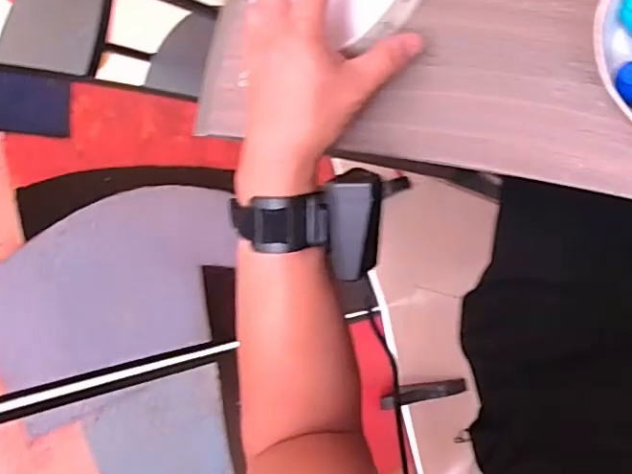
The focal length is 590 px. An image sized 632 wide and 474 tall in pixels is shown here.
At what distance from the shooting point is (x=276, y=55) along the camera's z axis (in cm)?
37.5

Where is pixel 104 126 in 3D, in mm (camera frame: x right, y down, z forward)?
(-298, -152, 766)

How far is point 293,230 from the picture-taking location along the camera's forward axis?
1.246 feet

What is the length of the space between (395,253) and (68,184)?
0.674 m

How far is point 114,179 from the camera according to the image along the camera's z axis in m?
0.741

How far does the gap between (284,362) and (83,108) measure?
1.773ft

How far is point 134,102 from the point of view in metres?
0.827

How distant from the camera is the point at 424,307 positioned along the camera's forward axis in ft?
3.675

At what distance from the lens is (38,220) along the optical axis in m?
0.633

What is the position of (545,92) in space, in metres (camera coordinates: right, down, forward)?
(0.140, -0.095, 0.349)

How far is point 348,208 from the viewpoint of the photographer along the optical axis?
0.369 meters

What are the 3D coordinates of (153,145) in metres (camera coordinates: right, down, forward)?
(-0.235, -0.128, 0.805)

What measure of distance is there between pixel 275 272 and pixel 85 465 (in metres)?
0.366

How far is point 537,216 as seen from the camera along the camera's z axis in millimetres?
524

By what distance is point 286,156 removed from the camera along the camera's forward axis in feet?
1.227
